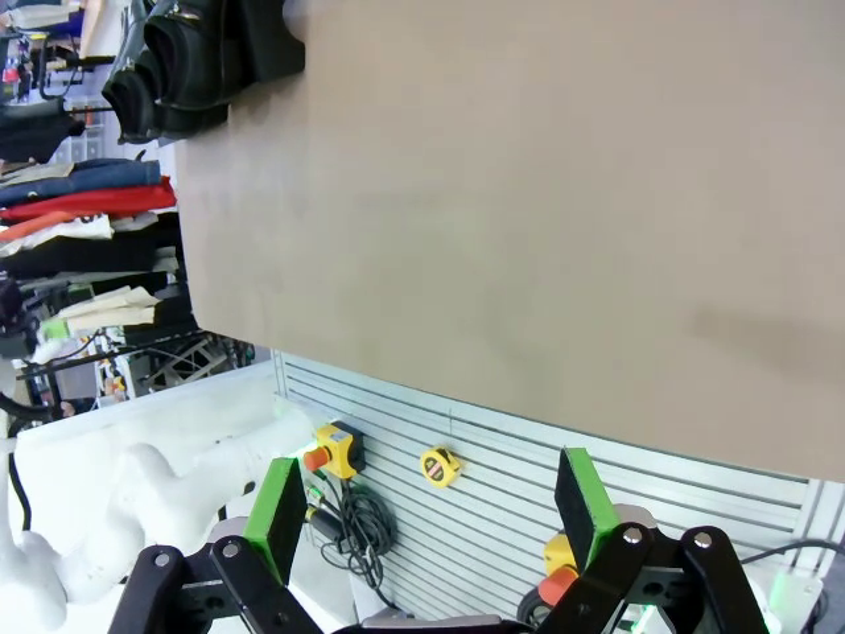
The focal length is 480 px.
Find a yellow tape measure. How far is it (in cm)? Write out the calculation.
Location: (441, 468)
Edge pixels: (424, 452), (452, 480)
Size in the image = sqrt((452 - 424)**2 + (480 - 452)**2) = 40 px
True size ~ 6.0 cm
Distance from the camera = focal length * true size / size in the image = 480 * 6.0 / 40 = 72.0 cm
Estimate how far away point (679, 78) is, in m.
0.253
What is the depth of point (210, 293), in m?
0.859
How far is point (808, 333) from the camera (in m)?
0.232
